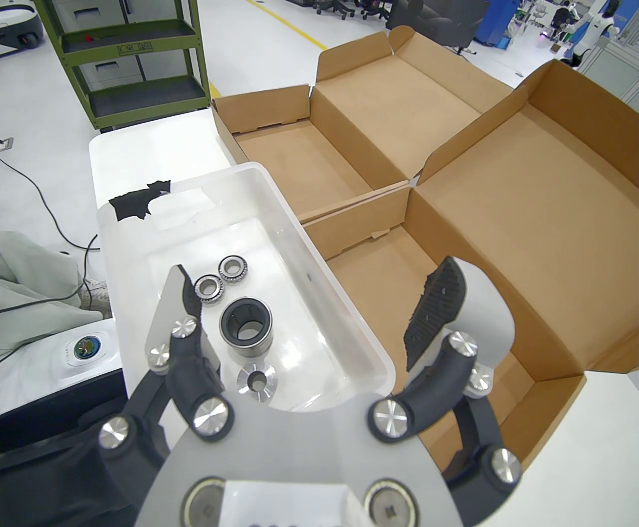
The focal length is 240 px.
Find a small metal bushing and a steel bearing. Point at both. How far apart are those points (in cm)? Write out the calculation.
Small metal bushing: pixel (245, 321), depth ≈ 26.9 cm
Steel bearing: pixel (233, 268), depth ≈ 33.4 cm
Gap across the image ≈ 6.5 cm
Depth gap = 33.4 − 26.9 = 6.5 cm
Straight-line distance = √(gap across the image² + depth gap²) = √(6.5² + 6.5²) = 9.2 cm
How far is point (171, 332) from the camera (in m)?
0.08
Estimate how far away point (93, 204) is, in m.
1.05
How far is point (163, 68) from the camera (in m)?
1.37
